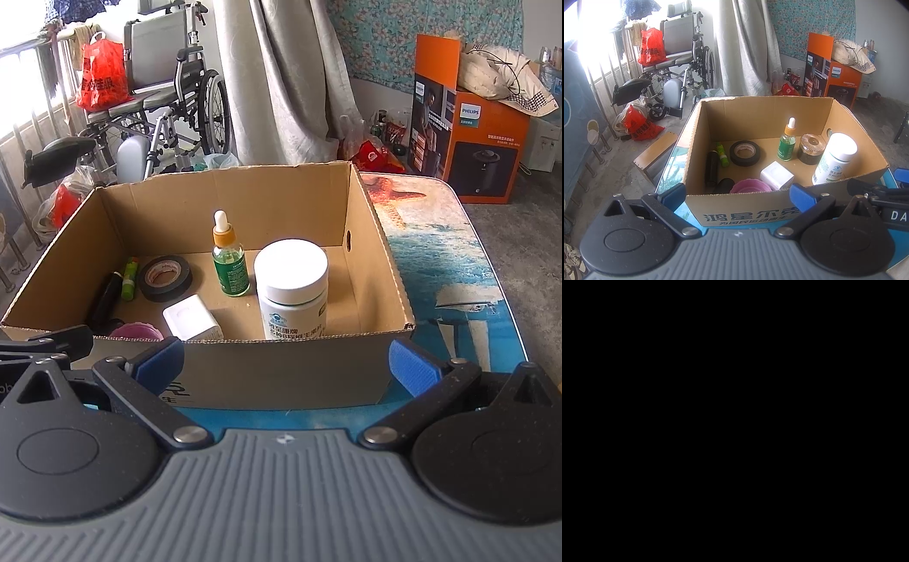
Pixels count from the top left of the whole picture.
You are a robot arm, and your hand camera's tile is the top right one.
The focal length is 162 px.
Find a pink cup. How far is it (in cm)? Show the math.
Location: (750, 188)
Edge pixels: (732, 186), (767, 184)
Span in the image = √((767 - 732)² + (186 - 184)²) = 35 px
Physical span ≈ 6.2 cm
Depth = focal length · physical span / span in the image = 162 · 6.2 / 35 = 28.7 cm
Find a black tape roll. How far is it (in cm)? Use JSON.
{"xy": [745, 153], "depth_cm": 35.8}
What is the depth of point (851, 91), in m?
1.210
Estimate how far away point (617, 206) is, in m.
0.074
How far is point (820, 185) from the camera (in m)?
0.164
